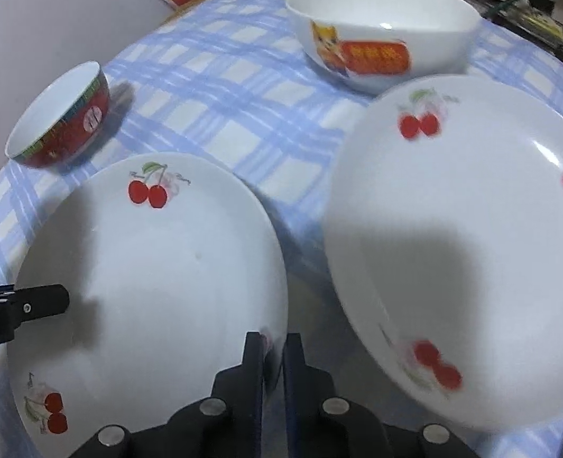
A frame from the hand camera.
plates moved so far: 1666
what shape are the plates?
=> the plates are round.
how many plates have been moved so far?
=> 1666 plates have been moved so far.
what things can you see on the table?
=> two plates, two bowls, a checked cloth
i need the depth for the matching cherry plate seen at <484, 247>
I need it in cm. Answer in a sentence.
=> The matching cherry plate seen at <484, 247> is at a depth of 14.5 centimeters.
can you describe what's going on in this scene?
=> two white plates with cherry designs sit on a blue and white checked cloth, with a couple of bowls behind them. dark gripper parts show at the bottom and left edges, close to the left plate.
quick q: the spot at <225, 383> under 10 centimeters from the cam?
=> Yes.
